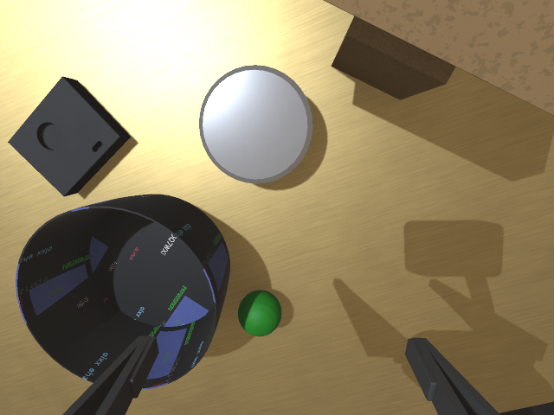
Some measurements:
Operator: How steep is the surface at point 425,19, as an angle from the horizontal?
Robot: roughly 55°
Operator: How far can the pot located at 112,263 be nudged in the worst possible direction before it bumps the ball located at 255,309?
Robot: roughly 0.6 inches
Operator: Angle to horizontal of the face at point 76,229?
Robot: roughly 84°
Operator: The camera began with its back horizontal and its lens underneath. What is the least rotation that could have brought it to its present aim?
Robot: roughly 14°
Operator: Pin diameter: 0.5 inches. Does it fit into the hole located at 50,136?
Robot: yes
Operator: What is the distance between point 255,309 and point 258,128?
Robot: roughly 5.9 inches
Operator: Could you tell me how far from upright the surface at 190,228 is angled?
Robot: roughly 3°
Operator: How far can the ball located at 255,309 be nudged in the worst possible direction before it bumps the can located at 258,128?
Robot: roughly 3.9 inches
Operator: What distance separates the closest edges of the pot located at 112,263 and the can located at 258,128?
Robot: roughly 1.8 inches
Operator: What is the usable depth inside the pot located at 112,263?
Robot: roughly 2.7 inches
